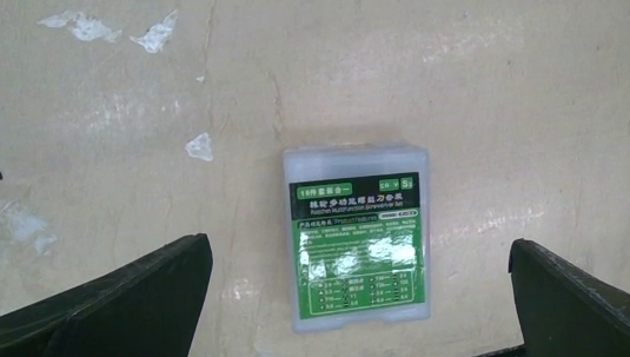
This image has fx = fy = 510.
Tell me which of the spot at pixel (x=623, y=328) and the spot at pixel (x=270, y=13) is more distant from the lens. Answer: the spot at pixel (x=270, y=13)
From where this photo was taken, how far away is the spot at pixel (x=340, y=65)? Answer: about 321 millimetres
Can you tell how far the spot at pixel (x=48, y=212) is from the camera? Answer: about 323 millimetres
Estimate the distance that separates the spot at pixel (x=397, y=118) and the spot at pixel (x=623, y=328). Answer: about 258 millimetres
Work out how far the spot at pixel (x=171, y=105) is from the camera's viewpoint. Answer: about 318 millimetres
